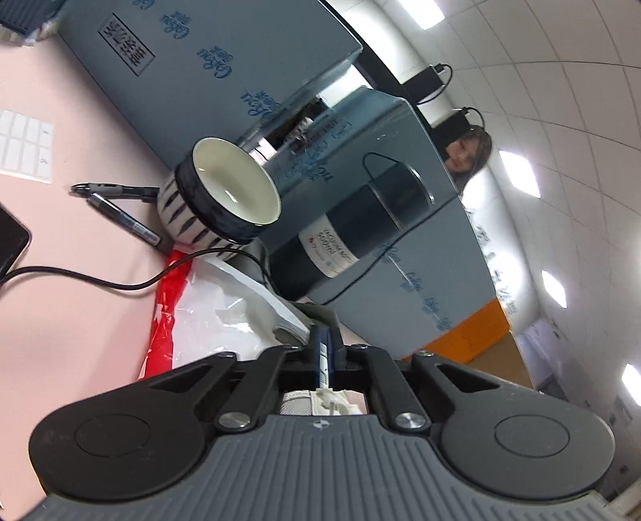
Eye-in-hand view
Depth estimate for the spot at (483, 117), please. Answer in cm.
312.4 centimeters
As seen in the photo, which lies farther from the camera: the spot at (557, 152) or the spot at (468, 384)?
The spot at (557, 152)
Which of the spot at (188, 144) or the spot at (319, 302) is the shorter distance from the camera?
The spot at (188, 144)
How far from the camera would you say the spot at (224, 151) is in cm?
30.3 centimeters
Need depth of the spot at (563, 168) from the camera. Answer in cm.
215.4 centimeters
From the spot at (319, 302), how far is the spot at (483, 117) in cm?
387.1 centimeters
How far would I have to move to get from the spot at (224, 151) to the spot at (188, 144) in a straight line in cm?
6.9 centimeters
